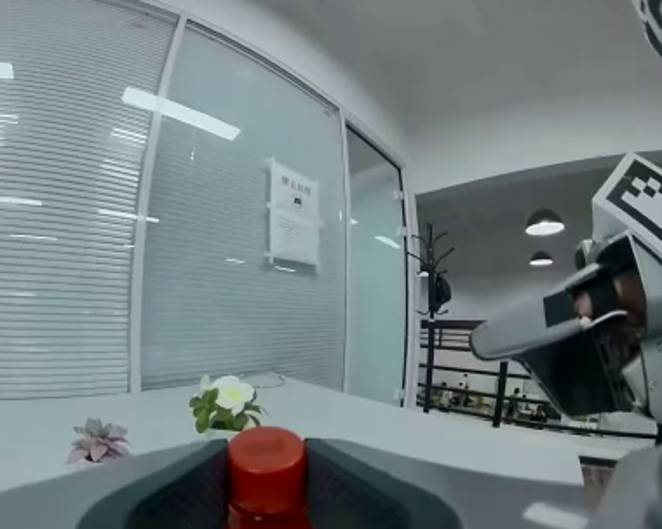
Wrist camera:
Input: The point at (398, 444) or the point at (131, 354): which one is farther away from the camera?
Output: the point at (131, 354)
Input: Note to self: check how much farther the point at (513, 293) is from the camera than the point at (260, 322).
Output: 192.4 cm
Input: Give me the depth of the point at (495, 305).
Output: 307.3 cm
Input: The point at (459, 150) — depth?
Output: 242.8 cm
Input: From the camera, how far is the point at (103, 103)?
Output: 63.9 cm
